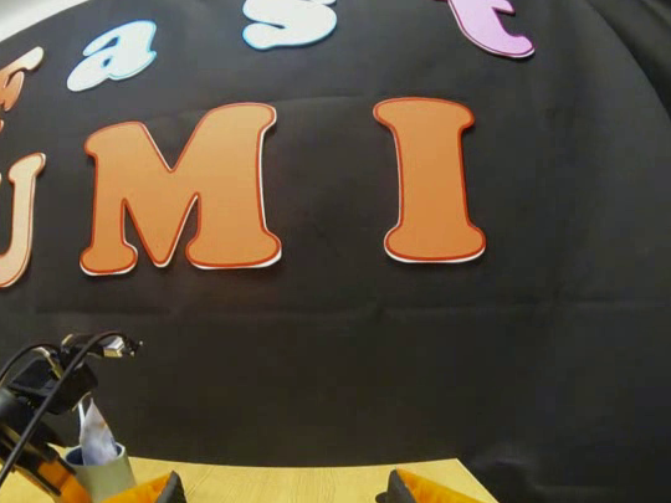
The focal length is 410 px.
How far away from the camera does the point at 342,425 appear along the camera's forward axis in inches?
22.06

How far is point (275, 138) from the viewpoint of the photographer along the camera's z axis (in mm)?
605

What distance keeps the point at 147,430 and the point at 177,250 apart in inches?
14.26

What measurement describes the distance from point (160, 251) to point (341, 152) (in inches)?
13.16

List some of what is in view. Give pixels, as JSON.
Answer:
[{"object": "cup", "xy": [107, 470]}]

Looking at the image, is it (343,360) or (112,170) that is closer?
(343,360)

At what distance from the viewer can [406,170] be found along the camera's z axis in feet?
1.909

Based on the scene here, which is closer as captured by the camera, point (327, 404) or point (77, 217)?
point (327, 404)

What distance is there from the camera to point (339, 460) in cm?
55.7

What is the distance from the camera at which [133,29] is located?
2.234 feet

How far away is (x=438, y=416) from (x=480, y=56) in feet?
2.287

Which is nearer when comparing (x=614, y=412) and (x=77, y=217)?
(x=614, y=412)

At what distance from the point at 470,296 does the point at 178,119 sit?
578 millimetres

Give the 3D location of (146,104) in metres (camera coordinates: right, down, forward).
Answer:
(-0.336, -0.326, 0.639)

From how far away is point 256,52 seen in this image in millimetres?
637

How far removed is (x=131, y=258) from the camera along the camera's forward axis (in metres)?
0.598

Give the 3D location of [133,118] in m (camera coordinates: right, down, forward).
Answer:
(-0.359, -0.297, 0.637)

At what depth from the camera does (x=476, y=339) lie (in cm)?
55.5
